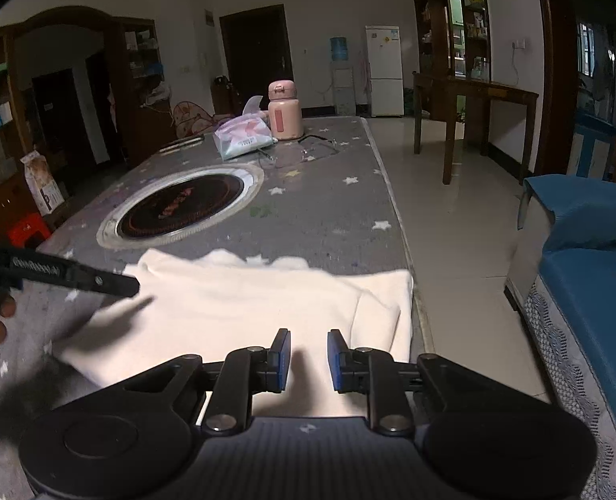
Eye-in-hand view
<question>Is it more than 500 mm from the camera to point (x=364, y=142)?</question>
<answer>yes</answer>
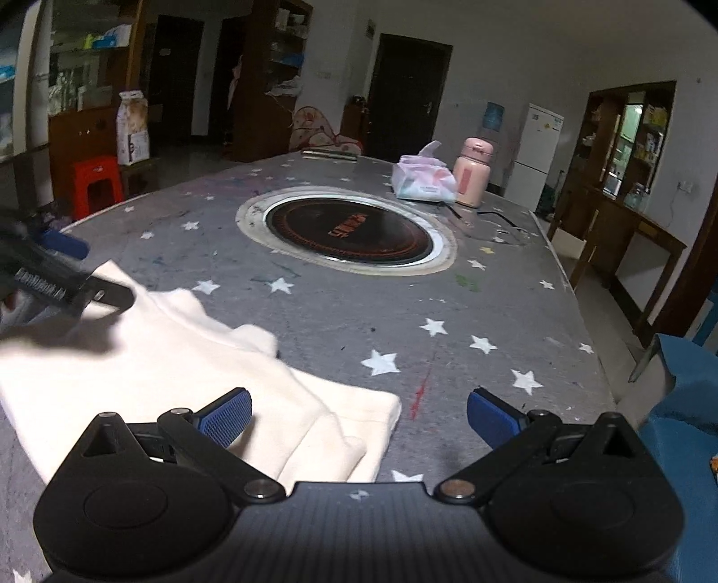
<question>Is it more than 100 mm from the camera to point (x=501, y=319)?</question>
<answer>yes</answer>
